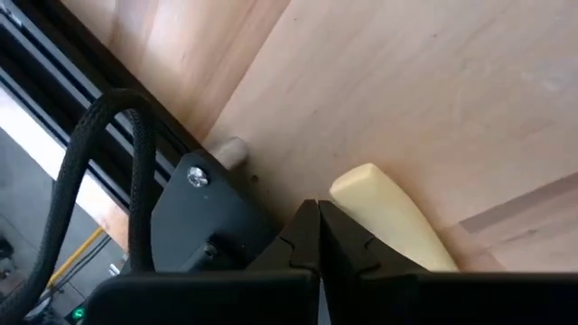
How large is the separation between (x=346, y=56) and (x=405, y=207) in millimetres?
53

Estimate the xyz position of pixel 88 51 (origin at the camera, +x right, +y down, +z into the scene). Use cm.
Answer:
(-9.9, -5.5, 14.0)

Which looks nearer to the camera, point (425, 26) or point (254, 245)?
point (425, 26)

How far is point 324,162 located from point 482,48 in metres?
0.062

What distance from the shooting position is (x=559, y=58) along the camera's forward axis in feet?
0.230

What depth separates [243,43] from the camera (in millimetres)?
107

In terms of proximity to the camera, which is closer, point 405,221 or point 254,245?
point 405,221

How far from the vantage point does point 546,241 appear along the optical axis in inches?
3.56

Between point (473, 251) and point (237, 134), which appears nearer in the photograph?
point (473, 251)

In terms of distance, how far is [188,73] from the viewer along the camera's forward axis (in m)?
0.126

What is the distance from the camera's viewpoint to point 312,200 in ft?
0.340

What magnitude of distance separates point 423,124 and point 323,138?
3.5 cm

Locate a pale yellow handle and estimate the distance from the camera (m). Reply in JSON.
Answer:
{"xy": [388, 217], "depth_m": 0.095}

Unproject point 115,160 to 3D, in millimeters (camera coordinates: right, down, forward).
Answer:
(-101, -3, 166)

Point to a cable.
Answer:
[135, 162]

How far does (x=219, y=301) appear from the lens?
0.035 metres

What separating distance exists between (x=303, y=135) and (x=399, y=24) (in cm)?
5.0

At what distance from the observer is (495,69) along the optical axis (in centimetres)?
7.7

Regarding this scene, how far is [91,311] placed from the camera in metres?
0.036
